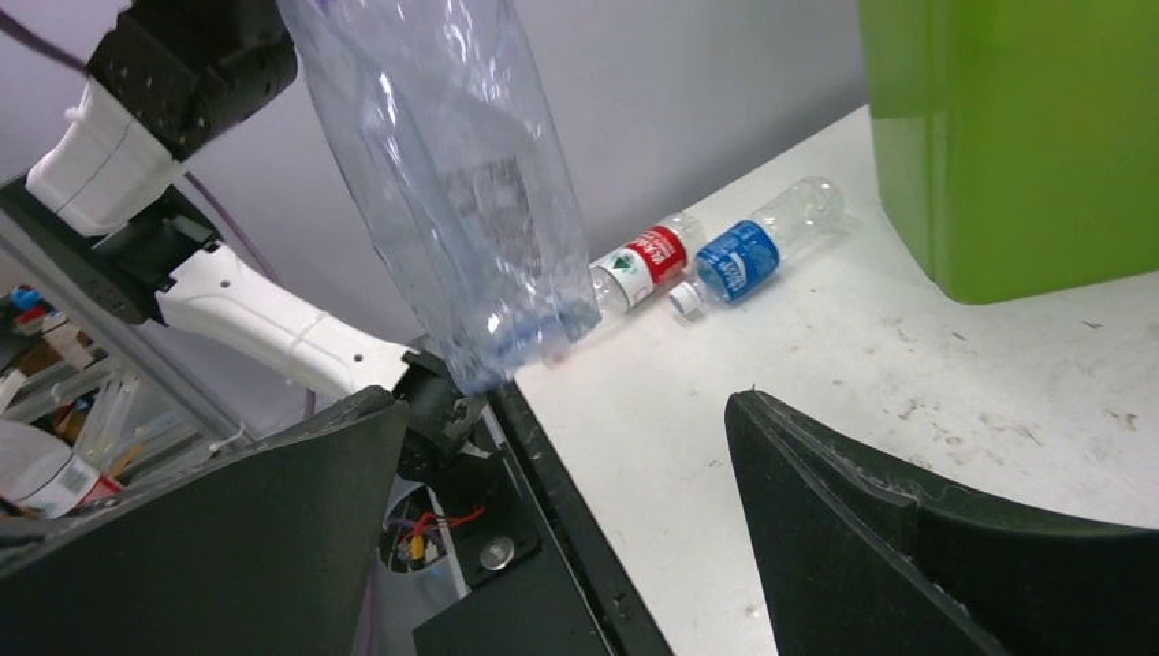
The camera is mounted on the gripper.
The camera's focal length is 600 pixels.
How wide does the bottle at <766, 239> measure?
6.1 cm.
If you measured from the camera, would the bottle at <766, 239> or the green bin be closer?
The green bin.
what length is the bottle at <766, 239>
21.9 cm.
